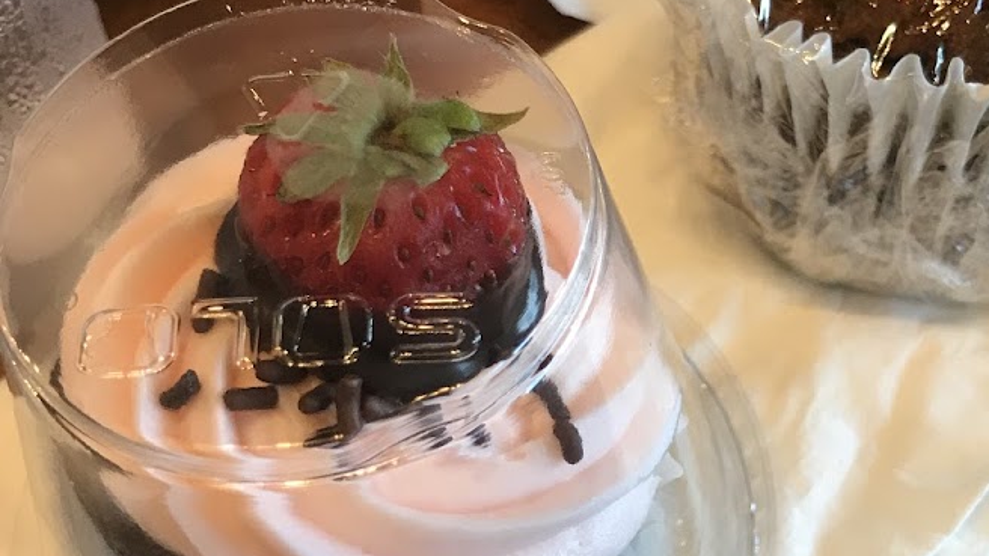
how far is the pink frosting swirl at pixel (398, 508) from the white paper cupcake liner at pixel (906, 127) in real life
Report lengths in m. 0.089
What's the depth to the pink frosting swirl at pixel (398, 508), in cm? 25.3
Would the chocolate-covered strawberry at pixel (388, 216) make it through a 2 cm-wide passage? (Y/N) N
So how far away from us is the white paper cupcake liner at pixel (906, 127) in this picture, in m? 0.292
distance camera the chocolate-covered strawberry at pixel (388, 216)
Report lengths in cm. 24.5
